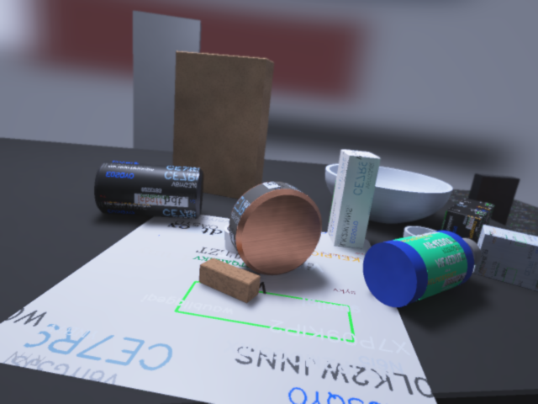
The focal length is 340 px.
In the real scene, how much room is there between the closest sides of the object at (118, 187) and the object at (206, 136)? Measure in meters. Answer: 0.085 m
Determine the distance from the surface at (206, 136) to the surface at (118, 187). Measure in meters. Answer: 0.187 m
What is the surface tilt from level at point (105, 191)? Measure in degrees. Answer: 84°
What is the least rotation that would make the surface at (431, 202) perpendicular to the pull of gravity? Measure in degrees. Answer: 78°
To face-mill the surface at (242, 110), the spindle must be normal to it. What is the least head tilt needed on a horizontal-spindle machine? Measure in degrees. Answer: 0°
